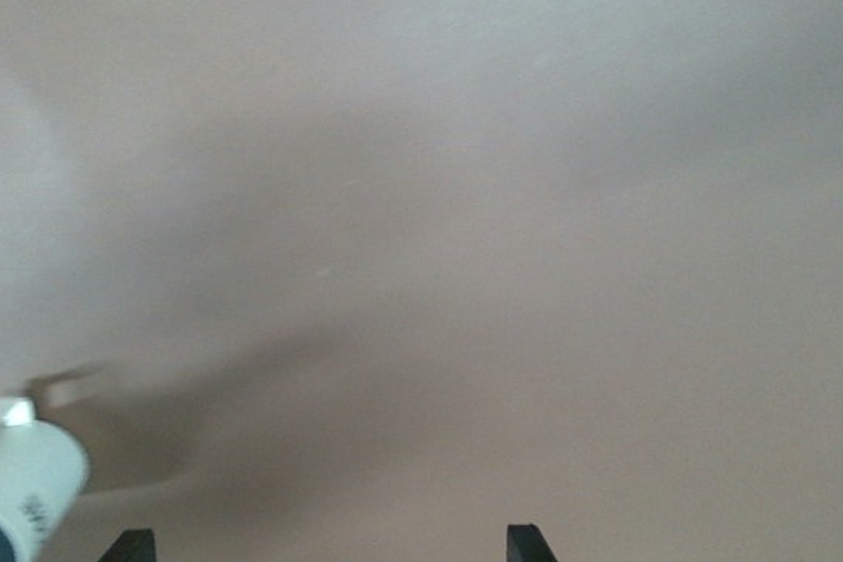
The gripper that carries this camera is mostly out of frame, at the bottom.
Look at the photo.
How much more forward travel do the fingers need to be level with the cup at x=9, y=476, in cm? 21.9 cm forward.
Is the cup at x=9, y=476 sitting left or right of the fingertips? Left!
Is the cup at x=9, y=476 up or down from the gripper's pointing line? Down.
